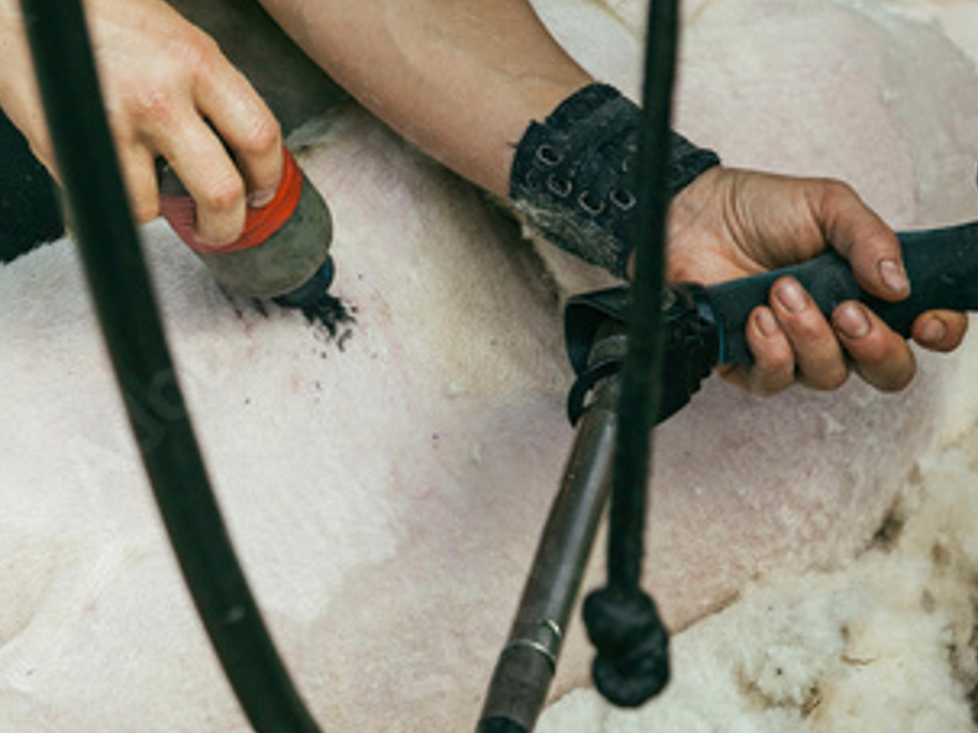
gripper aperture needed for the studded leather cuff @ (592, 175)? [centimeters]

around 7.5 cm

